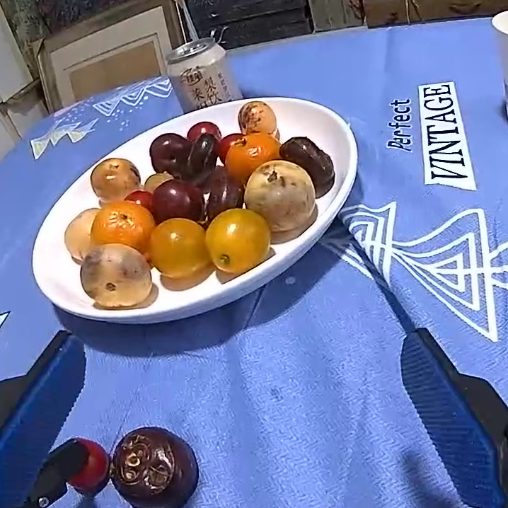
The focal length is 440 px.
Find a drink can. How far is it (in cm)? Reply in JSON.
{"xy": [204, 76], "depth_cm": 40.9}
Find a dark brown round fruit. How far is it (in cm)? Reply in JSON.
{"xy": [153, 470], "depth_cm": 16.5}
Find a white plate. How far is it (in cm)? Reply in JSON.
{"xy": [185, 310], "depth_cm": 22.6}
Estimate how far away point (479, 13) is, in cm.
104.2
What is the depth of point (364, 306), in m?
0.23
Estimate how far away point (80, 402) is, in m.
0.23
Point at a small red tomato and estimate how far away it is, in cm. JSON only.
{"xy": [93, 465], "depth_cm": 17.9}
